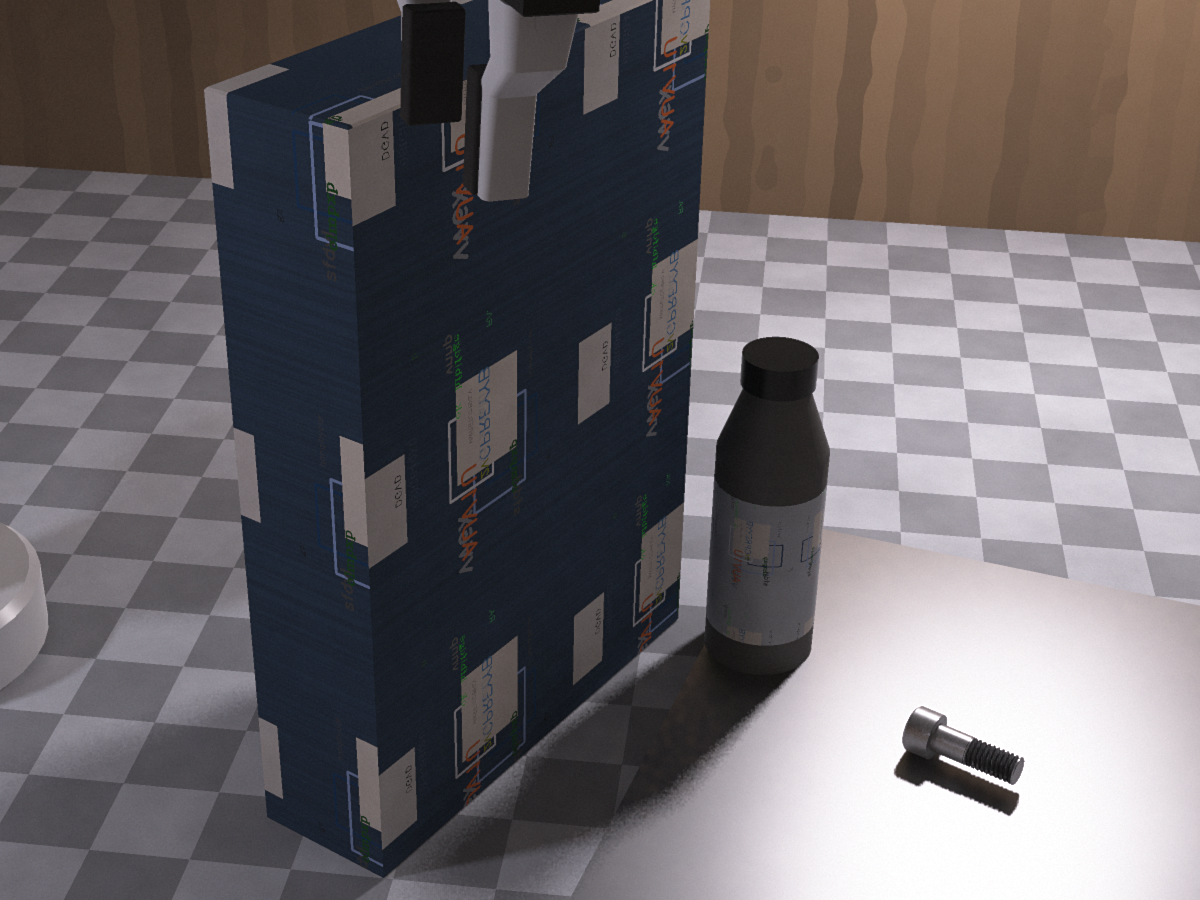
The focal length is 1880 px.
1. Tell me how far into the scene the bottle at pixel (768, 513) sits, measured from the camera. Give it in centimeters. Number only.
74.5
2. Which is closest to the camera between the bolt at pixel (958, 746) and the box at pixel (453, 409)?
box
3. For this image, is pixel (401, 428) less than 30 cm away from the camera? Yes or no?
No
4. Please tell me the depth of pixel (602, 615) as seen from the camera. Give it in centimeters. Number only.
75.7
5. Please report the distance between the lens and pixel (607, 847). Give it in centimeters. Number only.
69.1
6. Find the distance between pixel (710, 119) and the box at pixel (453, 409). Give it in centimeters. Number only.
60.9
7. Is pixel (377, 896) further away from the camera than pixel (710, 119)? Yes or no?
No
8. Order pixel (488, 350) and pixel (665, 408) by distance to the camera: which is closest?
pixel (488, 350)
